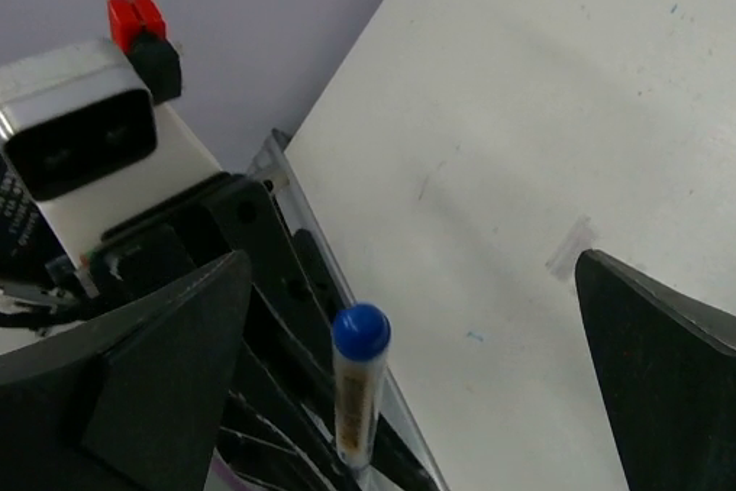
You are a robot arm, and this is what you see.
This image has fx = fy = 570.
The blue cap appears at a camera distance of 12 cm.
